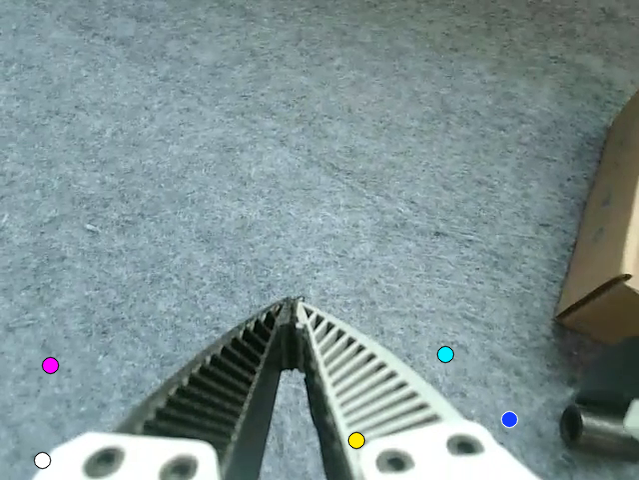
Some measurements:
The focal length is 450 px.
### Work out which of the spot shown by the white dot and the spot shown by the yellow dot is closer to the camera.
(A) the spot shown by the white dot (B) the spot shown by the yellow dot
(B) the spot shown by the yellow dot

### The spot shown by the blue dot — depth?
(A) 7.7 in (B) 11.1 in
(A) 7.7 in

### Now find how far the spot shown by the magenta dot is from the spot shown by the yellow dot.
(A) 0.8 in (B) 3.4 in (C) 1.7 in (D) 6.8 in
(D) 6.8 in

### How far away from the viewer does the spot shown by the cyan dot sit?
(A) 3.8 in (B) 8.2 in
(B) 8.2 in

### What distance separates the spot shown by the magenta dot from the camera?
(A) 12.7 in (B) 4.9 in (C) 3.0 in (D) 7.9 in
(D) 7.9 in

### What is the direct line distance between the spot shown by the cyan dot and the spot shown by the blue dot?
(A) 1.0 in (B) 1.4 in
(B) 1.4 in

